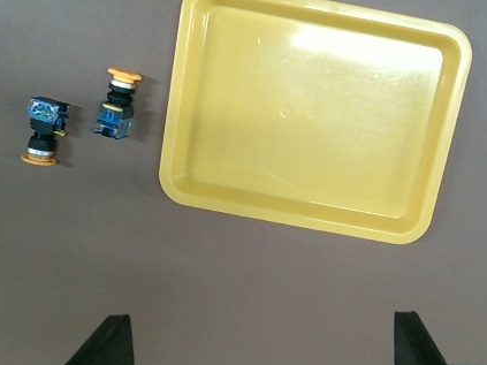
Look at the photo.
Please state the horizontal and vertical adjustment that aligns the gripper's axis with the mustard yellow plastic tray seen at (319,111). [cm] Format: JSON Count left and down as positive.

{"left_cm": -4.7, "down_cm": -7.3}

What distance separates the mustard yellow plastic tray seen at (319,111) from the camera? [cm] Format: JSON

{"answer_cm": 54.1}

